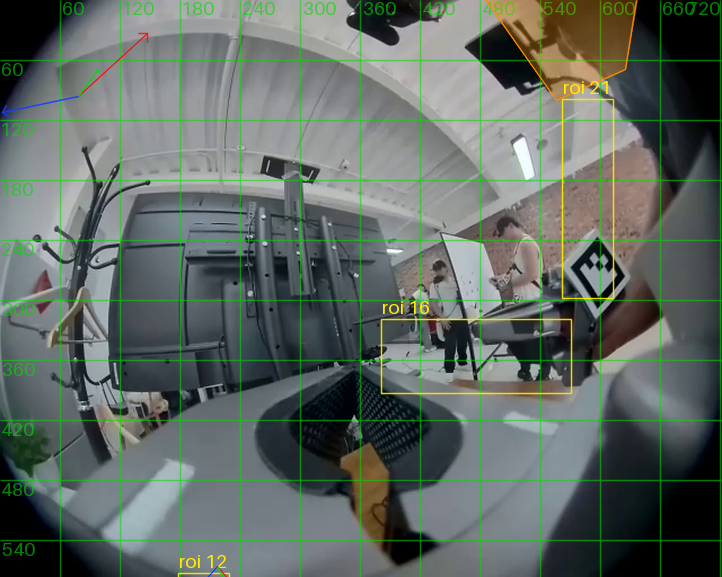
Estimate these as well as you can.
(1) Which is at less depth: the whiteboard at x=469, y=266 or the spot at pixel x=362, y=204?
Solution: Depth-wise, of the whiteboard at x=469, y=266 and the spot at pixel x=362, y=204, the nearer is the whiteboard at x=469, y=266.
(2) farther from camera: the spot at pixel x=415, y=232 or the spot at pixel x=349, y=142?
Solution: Between the spot at pixel x=415, y=232 and the spot at pixel x=349, y=142, the more distant from the lens is the spot at pixel x=415, y=232.
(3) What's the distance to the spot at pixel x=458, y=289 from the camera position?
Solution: The z-distance from the camera to the spot at pixel x=458, y=289 is 1.34 m.
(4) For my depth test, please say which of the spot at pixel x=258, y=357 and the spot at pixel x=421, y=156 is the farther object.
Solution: In terms of distance to the camera, between the spot at pixel x=258, y=357 and the spot at pixel x=421, y=156 the larger belongs to the spot at pixel x=421, y=156.
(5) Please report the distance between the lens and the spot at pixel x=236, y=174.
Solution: The photo places the spot at pixel x=236, y=174 at a depth of 1.47 m.
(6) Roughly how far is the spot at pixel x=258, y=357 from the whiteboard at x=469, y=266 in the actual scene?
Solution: The distance separating the spot at pixel x=258, y=357 and the whiteboard at x=469, y=266 is roughly 1.88 m.
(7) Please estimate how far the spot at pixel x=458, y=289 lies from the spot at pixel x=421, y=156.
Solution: As the crow flies, the spot at pixel x=458, y=289 to the spot at pixel x=421, y=156 is 1.79 m.
